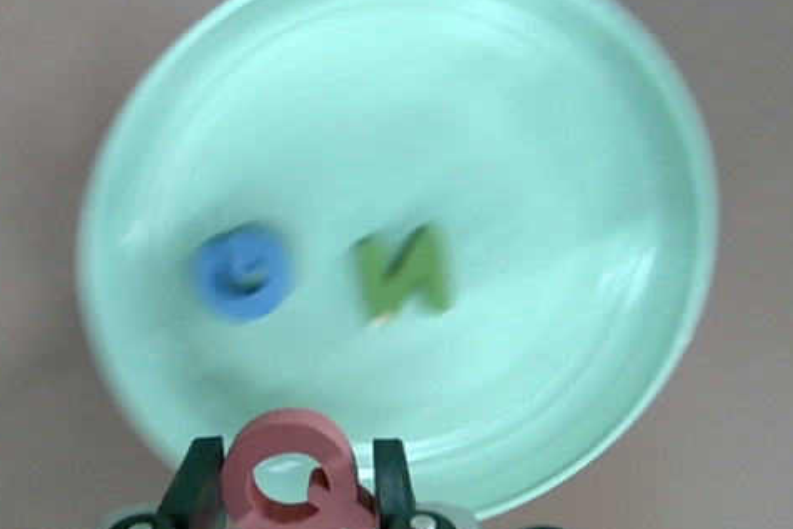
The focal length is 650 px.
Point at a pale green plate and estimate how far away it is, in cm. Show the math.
Position in the image: (389, 87)
Edges: (96, 163), (710, 270)
Apparent span = √((710 - 96)² + (270 - 163)²) = 623 px
Actual span ≈ 19.5 cm
Distance from the camera = focal length × actual span / apparent span = 650 × 19.5 / 623 = 20.3 cm
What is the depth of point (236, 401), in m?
0.23
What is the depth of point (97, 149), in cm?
20.7
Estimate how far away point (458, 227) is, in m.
0.22
